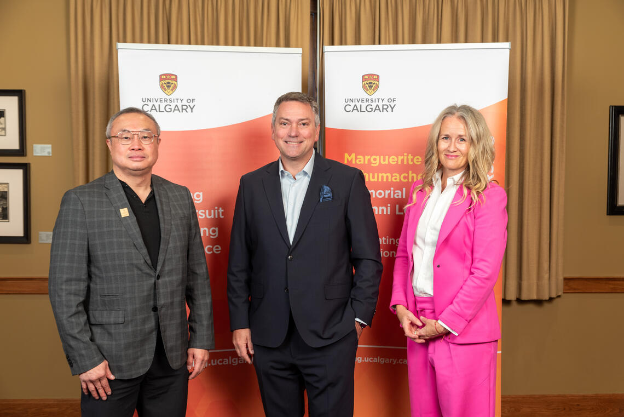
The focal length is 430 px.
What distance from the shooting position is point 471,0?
10.7 feet

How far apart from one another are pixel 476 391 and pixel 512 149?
80.9 inches

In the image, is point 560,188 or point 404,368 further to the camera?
point 560,188

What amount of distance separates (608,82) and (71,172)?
4.32m

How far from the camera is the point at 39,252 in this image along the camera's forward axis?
3410 mm

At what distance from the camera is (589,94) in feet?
11.1

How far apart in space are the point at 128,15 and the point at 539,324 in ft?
13.2

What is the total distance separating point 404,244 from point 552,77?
2146 mm

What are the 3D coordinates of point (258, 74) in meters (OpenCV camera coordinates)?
(-0.32, -0.82, 2.59)

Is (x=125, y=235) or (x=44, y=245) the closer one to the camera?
(x=125, y=235)

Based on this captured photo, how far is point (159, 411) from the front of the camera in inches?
69.8

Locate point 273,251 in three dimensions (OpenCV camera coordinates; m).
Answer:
(-0.17, 0.19, 1.89)

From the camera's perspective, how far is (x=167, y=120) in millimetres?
2559

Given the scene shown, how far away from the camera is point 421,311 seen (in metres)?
1.96

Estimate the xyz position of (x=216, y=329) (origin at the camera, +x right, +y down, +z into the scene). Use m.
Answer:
(-0.60, 0.76, 2.67)

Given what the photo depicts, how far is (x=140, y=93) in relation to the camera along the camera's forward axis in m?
2.52

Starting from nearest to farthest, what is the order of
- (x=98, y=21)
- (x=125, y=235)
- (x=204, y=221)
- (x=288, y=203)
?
(x=125, y=235), (x=288, y=203), (x=204, y=221), (x=98, y=21)

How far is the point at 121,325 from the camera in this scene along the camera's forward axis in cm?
163

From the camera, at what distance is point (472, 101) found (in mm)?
2541

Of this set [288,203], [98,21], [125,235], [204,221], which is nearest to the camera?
[125,235]

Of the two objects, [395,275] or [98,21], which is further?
[98,21]

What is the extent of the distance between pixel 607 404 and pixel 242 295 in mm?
3332

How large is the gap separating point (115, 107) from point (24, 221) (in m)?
1.17
